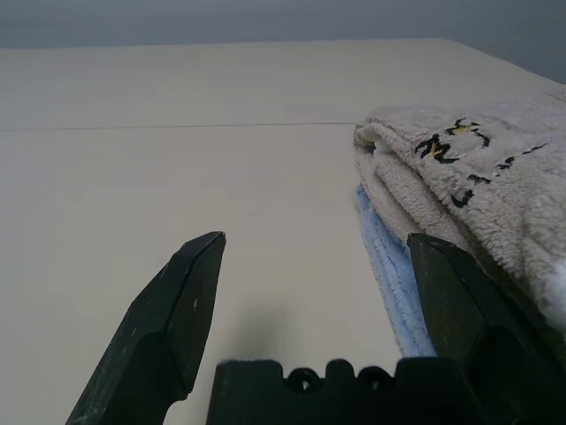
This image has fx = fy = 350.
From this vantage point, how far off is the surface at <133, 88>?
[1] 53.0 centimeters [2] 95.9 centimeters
[1] 53.0 centimeters
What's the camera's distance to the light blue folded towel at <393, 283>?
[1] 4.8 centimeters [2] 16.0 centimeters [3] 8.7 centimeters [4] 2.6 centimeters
[2] 16.0 centimeters
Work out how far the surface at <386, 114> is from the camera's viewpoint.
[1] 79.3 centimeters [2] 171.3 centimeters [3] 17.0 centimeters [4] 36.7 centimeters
[3] 17.0 centimeters
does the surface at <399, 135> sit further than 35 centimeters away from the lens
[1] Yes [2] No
[2] No
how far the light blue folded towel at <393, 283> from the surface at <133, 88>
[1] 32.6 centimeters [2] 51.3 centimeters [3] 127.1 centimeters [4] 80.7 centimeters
[2] 51.3 centimeters
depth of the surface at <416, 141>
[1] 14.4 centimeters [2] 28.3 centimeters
[1] 14.4 centimeters
